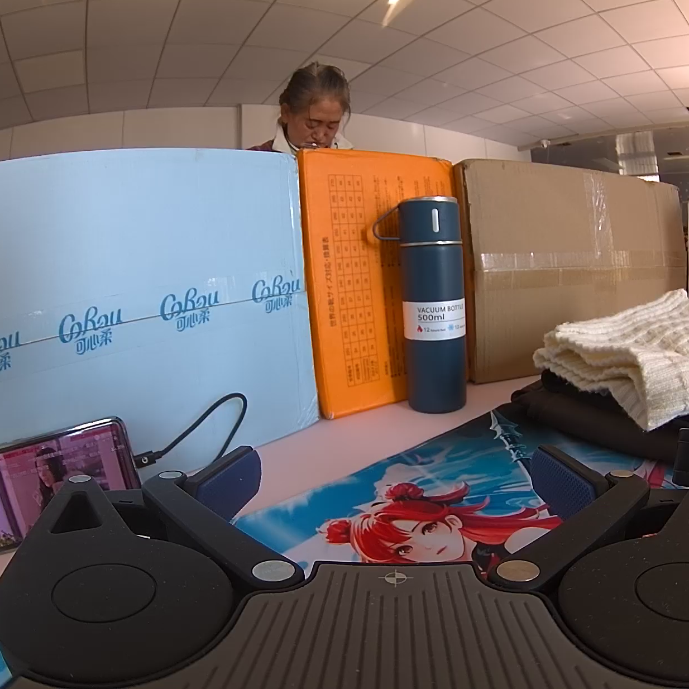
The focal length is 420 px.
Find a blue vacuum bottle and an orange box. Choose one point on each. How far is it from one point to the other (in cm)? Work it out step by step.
Blue vacuum bottle: at (431, 256), depth: about 40.9 cm
Orange box: at (347, 188), depth: about 41.9 cm
Offset across the image: about 11.7 cm
Depth offset = 41.9 - 40.9 = 1.0 cm
Straight-line distance = sqrt(offset across the image^2 + depth offset^2) = sqrt(11.7^2 + 1.0^2) = 11.7 cm
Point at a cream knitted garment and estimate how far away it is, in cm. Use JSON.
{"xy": [676, 354], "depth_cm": 25.7}
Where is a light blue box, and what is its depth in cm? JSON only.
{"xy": [137, 287], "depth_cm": 27.6}
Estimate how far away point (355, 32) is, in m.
2.420
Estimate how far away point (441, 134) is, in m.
4.749
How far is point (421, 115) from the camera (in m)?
4.332
